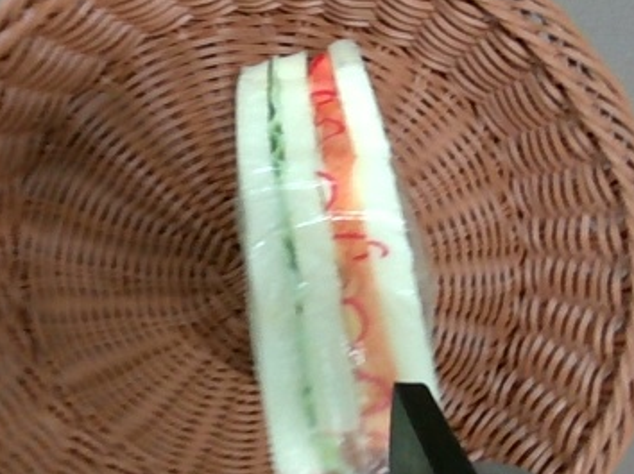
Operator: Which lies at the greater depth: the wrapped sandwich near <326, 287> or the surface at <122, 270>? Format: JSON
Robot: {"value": "surface at <122, 270>"}
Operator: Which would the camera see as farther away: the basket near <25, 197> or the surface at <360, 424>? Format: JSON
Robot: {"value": "basket near <25, 197>"}
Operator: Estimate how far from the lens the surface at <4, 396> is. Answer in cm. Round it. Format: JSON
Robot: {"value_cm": 29}
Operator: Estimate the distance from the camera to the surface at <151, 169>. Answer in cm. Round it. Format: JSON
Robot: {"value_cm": 28}
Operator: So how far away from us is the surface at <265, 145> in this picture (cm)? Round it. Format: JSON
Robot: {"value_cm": 24}
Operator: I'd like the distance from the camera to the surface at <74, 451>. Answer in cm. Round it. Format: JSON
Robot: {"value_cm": 31}
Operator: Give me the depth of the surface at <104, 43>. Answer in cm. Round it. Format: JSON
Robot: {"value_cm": 26}
